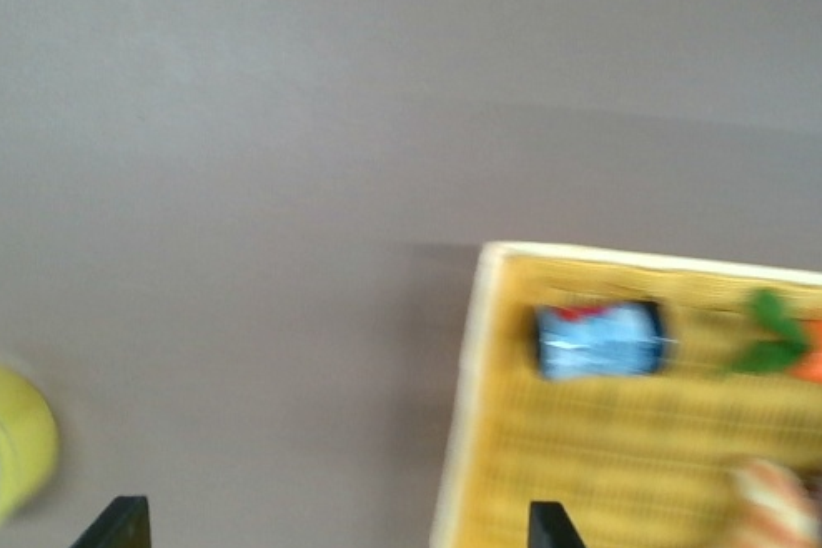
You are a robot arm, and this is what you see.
the yellow basket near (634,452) along-axis offset from the jaw tips	27.9 cm
the yellow basket left or right of hand	right
